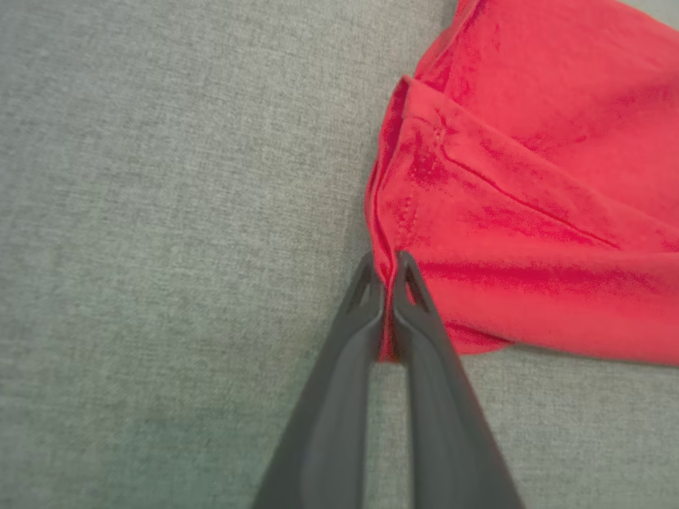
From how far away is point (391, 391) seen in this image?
4.38 inches

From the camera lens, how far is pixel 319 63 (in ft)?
0.447

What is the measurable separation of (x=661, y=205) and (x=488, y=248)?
0.348ft

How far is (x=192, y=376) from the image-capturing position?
10.2cm

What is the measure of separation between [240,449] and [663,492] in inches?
6.47

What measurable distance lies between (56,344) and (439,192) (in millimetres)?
124

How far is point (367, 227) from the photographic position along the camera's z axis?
0.374 ft

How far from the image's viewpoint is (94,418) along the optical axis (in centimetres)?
9.6

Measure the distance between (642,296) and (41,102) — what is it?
0.769 feet

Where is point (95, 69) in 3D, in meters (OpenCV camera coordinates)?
(-0.081, -0.062, 0.119)

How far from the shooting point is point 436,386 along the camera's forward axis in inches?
2.50

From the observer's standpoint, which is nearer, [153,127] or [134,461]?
[134,461]

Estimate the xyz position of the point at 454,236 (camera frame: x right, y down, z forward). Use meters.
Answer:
(0.043, -0.007, 0.125)

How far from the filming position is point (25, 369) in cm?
9.5

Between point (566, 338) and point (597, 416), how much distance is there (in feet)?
0.107

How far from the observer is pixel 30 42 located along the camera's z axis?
0.118 m

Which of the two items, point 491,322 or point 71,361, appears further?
point 491,322

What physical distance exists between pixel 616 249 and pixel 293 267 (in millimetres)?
136

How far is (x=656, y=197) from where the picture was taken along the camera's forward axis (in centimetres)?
14.9

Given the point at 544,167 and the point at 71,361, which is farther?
the point at 544,167

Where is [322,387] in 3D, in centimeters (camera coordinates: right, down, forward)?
(-0.3, 2.4, 6.3)
